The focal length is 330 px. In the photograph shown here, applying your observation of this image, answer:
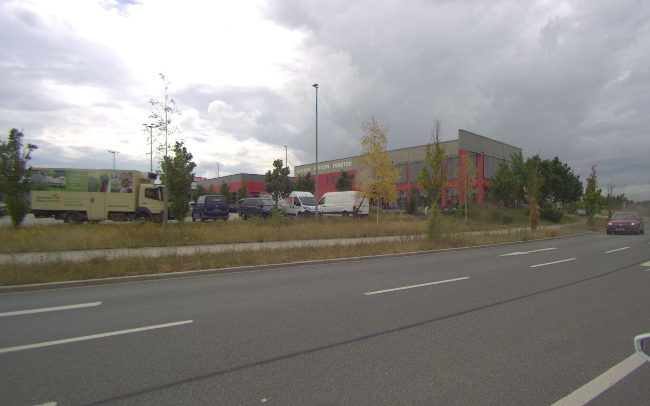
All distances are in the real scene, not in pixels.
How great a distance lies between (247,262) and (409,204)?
31.6 meters

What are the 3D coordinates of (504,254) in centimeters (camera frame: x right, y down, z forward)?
(606, 163, 1139)

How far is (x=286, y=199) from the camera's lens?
2928 cm

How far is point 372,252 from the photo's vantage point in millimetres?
11411

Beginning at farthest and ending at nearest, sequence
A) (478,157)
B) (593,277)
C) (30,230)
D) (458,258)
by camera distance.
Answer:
(478,157) → (30,230) → (458,258) → (593,277)

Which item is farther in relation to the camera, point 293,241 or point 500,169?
point 500,169

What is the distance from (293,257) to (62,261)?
605 centimetres

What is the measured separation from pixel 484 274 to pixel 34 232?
16.5m

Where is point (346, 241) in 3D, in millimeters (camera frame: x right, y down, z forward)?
(789, 1463, 14102)

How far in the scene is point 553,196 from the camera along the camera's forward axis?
5274 centimetres

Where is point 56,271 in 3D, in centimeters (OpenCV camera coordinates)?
(-609, 142, 748)

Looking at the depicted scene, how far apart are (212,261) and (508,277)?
717 centimetres

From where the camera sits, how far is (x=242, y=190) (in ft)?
209

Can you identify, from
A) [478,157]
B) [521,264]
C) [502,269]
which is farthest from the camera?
[478,157]

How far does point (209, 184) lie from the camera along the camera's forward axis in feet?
243

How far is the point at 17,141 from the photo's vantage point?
55.0 feet

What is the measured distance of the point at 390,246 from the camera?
12449 mm

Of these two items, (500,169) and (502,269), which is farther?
(500,169)

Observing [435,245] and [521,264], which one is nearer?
[521,264]

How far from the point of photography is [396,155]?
2389 inches

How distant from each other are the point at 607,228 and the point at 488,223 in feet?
27.0

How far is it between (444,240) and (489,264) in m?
5.31

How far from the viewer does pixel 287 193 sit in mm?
25017
